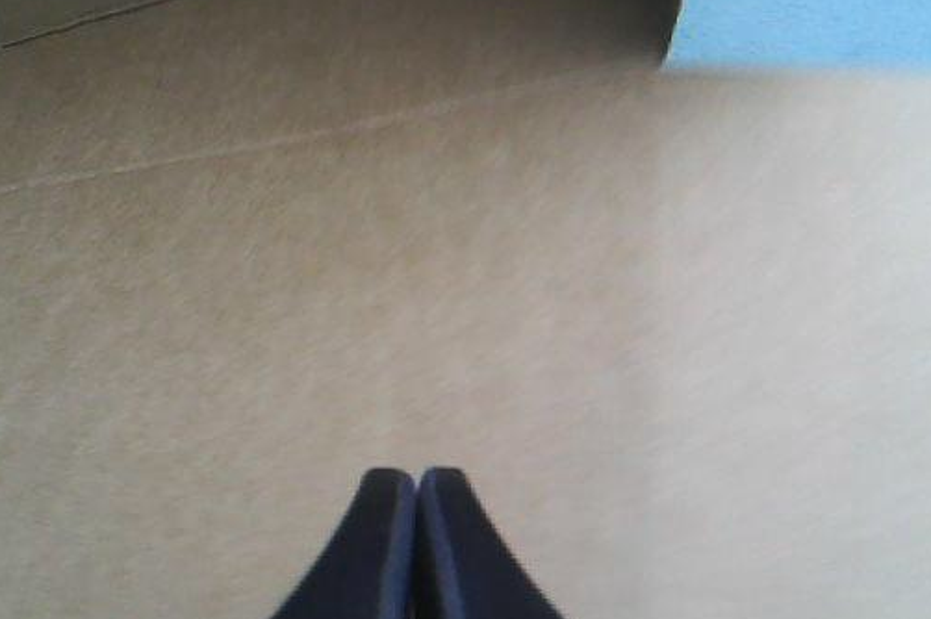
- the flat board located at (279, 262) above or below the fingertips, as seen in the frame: above
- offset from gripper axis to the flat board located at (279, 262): left: 47 mm; down: 34 mm
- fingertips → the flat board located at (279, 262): 219 mm
